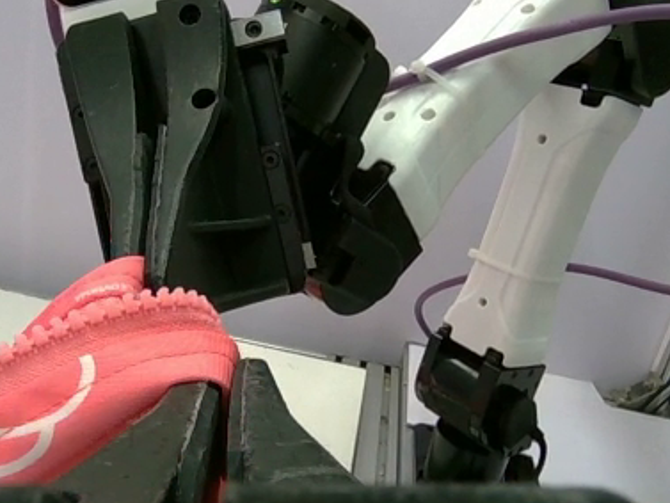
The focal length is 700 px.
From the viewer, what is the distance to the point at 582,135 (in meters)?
0.48

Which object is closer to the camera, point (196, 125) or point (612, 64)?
point (196, 125)

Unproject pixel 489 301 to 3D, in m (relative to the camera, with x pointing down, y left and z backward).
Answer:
(0.037, -0.110, -0.518)

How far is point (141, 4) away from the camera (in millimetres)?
240

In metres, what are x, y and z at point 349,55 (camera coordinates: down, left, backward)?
(-0.085, -0.005, -0.312)

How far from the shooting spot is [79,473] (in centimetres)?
8.2

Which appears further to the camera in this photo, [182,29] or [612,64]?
[612,64]

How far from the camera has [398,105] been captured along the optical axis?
0.38 m

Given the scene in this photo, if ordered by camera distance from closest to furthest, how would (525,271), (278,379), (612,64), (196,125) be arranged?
(196,125) → (612,64) → (525,271) → (278,379)

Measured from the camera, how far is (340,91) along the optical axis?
31.5cm

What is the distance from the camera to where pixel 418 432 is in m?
0.68

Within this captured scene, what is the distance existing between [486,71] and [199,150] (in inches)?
9.65

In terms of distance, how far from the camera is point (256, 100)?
24.3 cm

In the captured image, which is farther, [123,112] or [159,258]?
[123,112]

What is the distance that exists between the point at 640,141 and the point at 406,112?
0.50 m

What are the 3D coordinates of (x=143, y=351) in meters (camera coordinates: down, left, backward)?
(0.018, 0.035, -0.124)

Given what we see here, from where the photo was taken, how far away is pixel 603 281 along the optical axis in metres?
0.83

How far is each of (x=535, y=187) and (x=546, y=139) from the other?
32mm

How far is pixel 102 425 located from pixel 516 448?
0.47 meters

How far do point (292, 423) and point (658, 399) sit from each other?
2.725ft

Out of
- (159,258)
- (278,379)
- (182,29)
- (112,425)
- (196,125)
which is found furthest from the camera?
(278,379)

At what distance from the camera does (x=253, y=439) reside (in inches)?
3.76

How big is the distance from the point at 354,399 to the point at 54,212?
1.468ft
